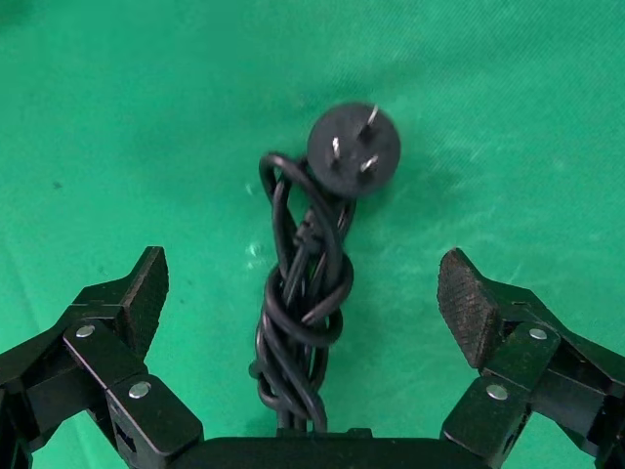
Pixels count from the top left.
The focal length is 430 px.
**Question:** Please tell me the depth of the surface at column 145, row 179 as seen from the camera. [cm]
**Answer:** 21.7 centimetres.

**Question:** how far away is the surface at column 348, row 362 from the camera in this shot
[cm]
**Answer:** 23.1 centimetres.

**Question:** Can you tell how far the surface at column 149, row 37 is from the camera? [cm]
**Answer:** 20.2 centimetres.

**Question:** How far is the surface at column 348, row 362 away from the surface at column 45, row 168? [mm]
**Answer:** 197 millimetres.

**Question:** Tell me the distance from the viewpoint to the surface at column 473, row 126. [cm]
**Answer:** 19.9 centimetres.

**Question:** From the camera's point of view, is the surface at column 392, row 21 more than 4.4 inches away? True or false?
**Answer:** True.

